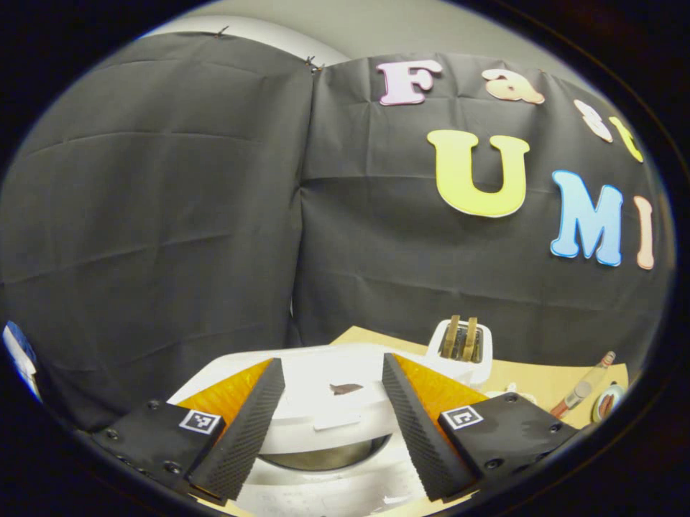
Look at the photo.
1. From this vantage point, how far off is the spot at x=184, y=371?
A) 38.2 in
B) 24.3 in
B)
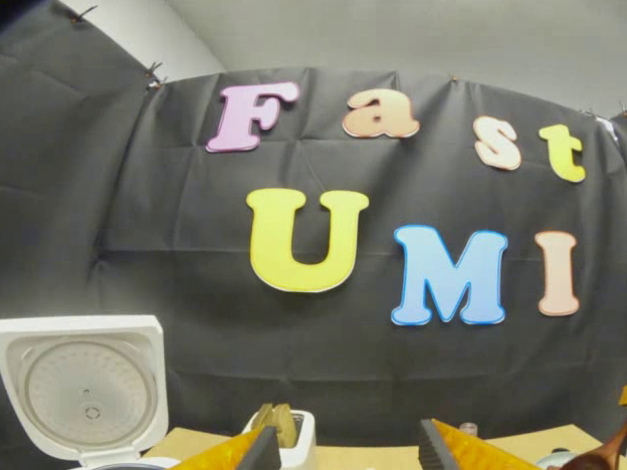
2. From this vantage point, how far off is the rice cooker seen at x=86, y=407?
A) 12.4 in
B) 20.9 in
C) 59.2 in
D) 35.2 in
A)
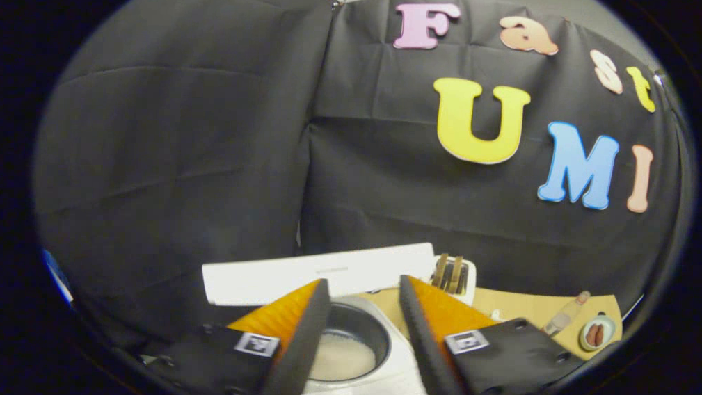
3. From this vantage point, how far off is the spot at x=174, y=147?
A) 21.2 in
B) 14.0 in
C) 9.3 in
A)
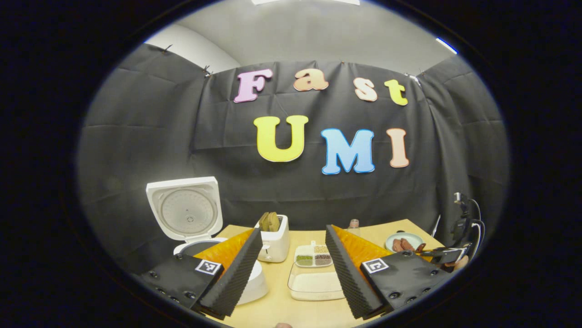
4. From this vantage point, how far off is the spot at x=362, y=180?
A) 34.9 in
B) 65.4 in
A)
